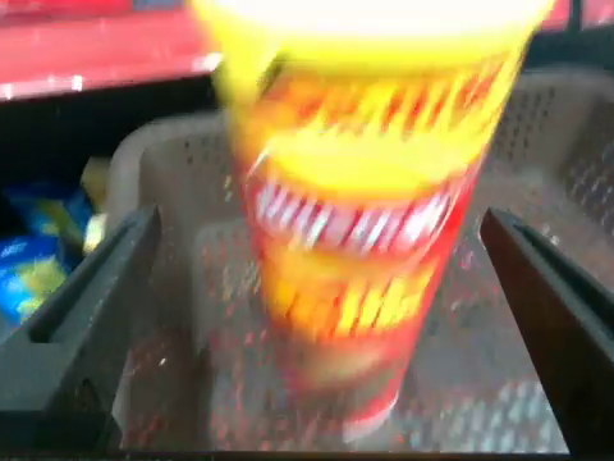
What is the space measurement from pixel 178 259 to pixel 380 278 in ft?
0.662

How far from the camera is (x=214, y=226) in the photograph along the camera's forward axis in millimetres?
318

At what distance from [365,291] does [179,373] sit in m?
0.160

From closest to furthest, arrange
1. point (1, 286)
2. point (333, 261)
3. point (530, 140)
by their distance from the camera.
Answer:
point (333, 261) → point (530, 140) → point (1, 286)

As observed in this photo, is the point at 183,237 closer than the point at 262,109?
No

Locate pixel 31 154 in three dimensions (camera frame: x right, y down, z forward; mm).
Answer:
(-387, -107, 570)

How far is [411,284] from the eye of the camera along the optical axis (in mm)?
119

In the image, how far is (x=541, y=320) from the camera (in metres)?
0.094

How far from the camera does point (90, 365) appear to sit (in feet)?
0.250

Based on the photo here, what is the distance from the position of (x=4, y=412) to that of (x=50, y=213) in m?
0.603

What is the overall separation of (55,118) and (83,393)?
58.0 centimetres

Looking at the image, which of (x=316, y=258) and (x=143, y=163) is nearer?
(x=316, y=258)

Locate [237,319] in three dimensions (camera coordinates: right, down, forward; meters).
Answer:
(-0.046, 0.059, 0.275)

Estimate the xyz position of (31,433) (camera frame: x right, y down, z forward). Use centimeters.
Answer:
(-4.0, 3.0, 5.9)

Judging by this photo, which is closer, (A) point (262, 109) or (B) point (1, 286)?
(A) point (262, 109)

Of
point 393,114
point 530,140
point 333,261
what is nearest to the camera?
point 393,114

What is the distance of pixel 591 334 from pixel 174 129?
0.262 meters

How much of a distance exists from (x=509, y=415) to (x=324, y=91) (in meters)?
0.228

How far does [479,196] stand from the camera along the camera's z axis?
1.141 feet

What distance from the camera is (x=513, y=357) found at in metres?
0.249

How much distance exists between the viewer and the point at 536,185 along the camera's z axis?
351 millimetres

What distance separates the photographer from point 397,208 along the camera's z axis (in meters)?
0.092

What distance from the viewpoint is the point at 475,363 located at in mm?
246
